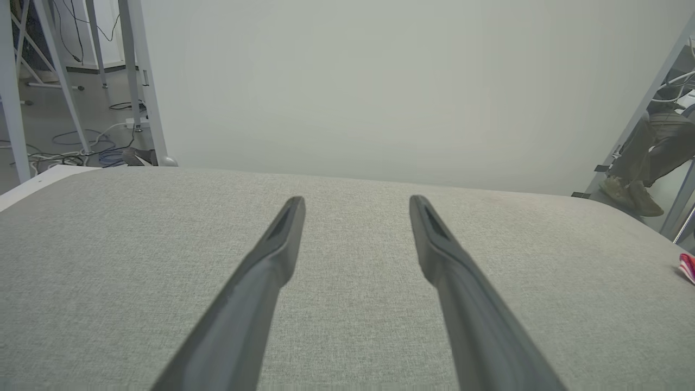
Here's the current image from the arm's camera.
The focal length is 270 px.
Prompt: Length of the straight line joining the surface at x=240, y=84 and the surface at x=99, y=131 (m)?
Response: 1.311 m

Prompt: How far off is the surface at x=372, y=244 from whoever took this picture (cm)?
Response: 31.2 cm

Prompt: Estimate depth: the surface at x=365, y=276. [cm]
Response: 26.9 cm

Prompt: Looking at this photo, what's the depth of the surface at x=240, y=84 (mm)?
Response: 596 mm

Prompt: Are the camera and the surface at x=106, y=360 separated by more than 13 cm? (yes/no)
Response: yes

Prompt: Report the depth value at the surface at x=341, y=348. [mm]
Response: 207 mm

